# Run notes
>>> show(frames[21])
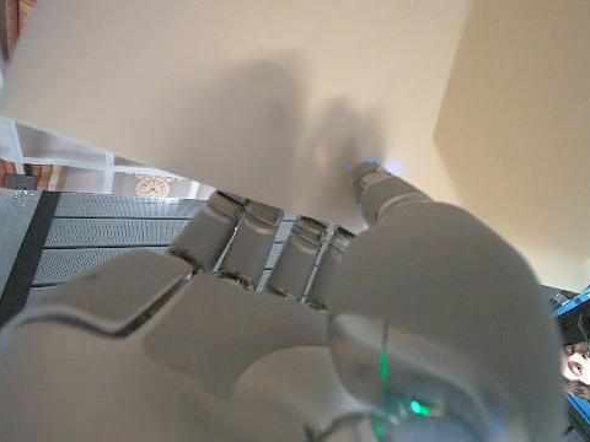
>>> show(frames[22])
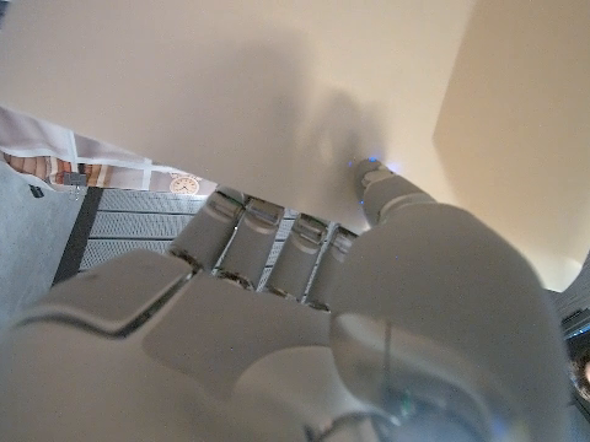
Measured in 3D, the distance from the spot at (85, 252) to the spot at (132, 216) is 31.1 cm.
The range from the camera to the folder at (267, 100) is 12.2 cm.
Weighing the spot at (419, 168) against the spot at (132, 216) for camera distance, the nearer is the spot at (419, 168).
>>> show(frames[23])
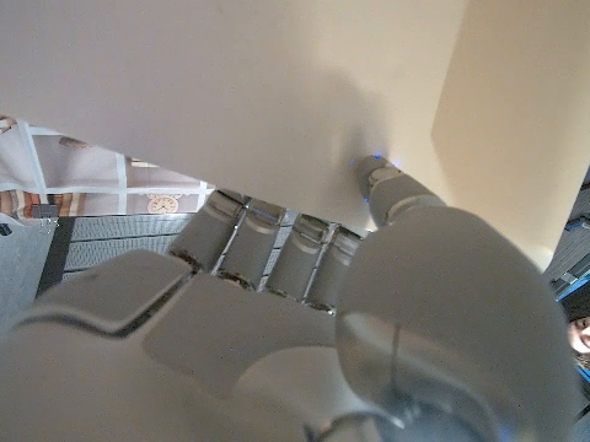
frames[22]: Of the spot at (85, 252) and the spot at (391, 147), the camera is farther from the spot at (85, 252).
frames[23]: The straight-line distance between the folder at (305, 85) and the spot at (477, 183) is 10.9 cm.
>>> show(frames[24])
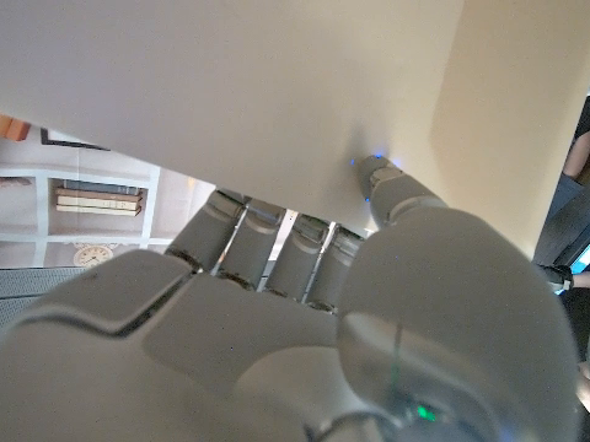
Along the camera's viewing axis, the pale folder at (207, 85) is 11.6 cm out.
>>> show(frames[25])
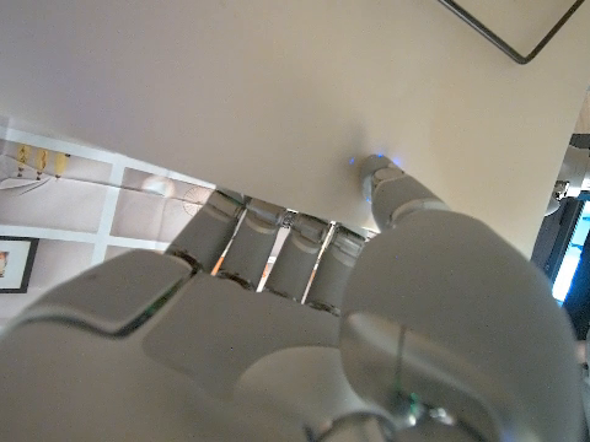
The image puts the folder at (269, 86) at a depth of 12.2 cm.
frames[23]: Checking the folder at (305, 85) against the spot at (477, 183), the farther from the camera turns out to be the spot at (477, 183).
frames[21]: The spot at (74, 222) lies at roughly 142.8 cm from the camera.
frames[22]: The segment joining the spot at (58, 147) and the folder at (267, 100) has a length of 82.0 cm.
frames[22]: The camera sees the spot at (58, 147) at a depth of 69.3 cm.
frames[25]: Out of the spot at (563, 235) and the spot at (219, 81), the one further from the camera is the spot at (563, 235).
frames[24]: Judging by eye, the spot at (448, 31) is 14.0 cm from the camera.
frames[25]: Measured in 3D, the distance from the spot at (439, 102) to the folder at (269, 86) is 9.2 cm.
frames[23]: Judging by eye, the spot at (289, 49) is 12.1 cm from the camera.
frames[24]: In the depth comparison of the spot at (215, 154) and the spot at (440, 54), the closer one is the spot at (215, 154).
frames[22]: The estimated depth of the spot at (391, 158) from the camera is 13.7 cm.
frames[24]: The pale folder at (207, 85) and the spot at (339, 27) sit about 6.4 cm from each other.
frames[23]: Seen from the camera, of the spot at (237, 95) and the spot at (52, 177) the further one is the spot at (52, 177).
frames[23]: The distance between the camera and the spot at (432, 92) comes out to 14.1 cm.
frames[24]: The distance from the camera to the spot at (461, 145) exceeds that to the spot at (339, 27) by 2.5 cm.
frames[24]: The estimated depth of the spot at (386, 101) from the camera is 13.7 cm.
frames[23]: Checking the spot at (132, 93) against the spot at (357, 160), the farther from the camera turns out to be the spot at (357, 160).
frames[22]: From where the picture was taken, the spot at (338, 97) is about 12.8 cm away.
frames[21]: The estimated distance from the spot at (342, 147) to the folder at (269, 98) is 3.9 cm.
